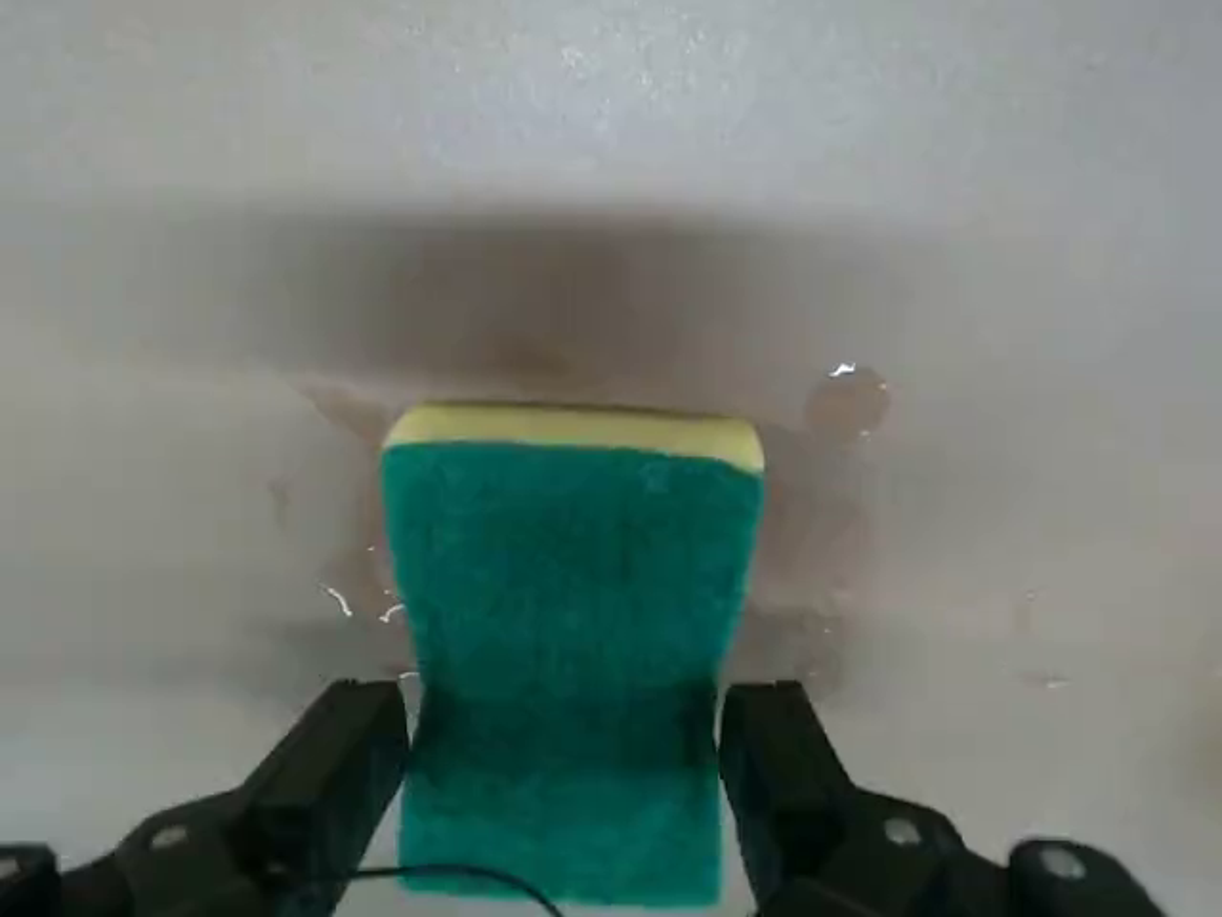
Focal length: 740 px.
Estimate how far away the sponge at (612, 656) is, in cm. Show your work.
True span ≈ 5.5 cm
Edges: (417, 647), (720, 662)
Span in pixels = √((720 - 417)² + (662 - 647)²) = 303 px
Distance = focal length × true span / span in pixels = 740 × 5.5 / 303 = 13.4 cm
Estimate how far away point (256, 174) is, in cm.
13.2
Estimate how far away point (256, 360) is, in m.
0.14
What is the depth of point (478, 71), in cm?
12.7
